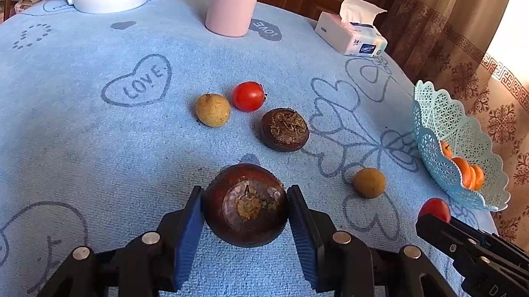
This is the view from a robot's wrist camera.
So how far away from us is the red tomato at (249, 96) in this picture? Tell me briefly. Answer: The depth is 7.9 inches.
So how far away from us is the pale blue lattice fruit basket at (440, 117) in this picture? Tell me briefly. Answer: The depth is 11.5 inches.
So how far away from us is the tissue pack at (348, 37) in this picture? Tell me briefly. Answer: The depth is 14.5 inches.
